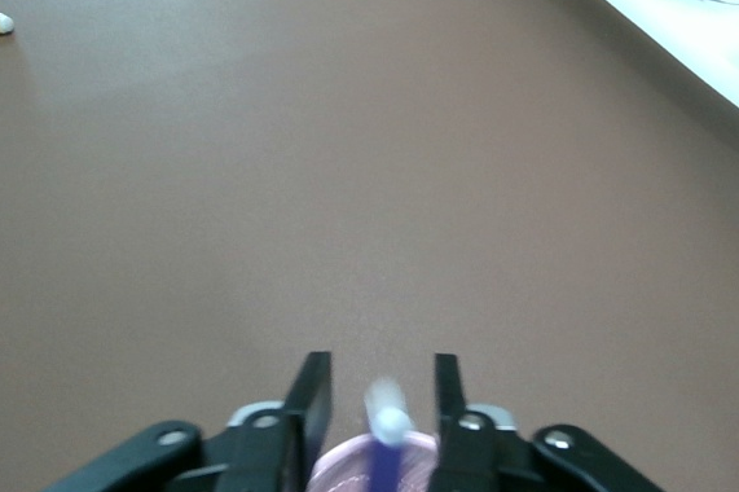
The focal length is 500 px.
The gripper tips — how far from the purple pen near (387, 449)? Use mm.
23 mm

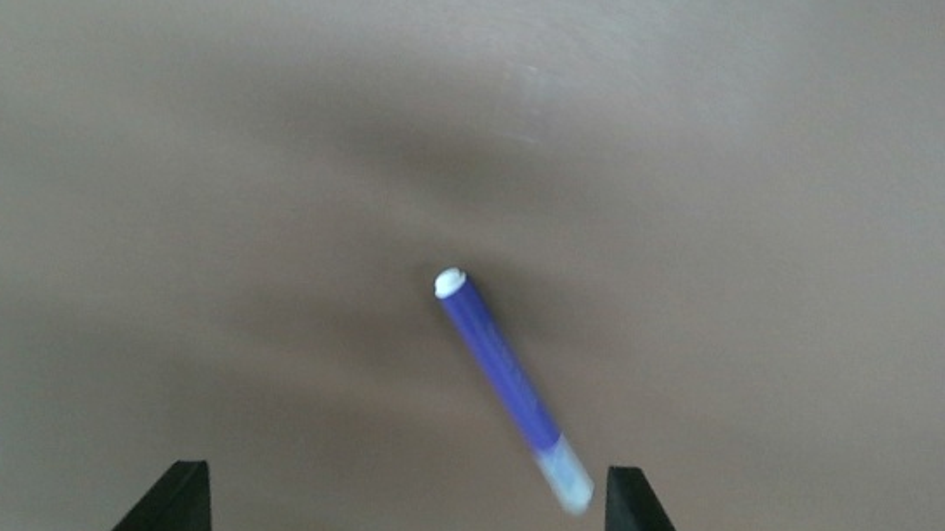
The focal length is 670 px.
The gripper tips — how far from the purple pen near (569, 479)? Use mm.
187 mm

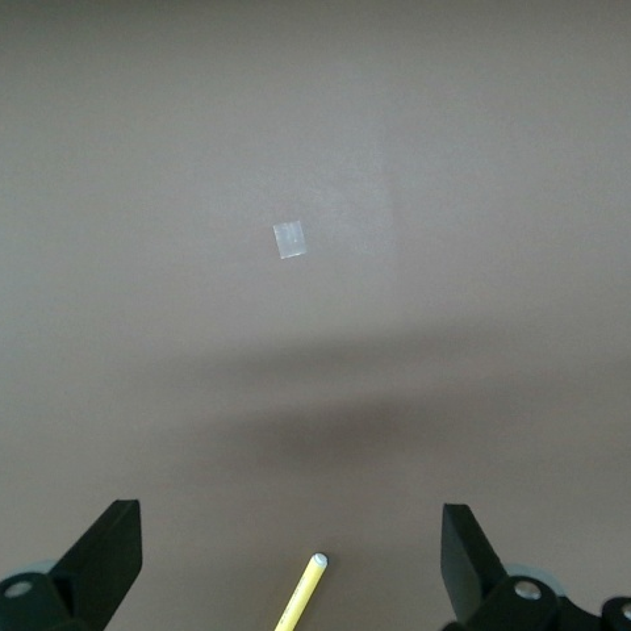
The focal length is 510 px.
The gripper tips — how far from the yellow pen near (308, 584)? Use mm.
368 mm

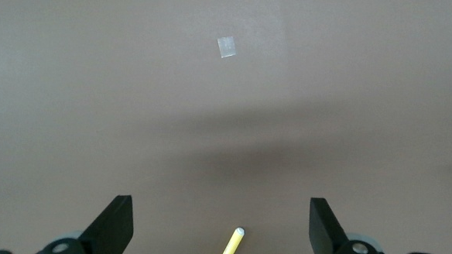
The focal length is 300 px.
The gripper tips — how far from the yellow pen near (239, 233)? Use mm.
368 mm

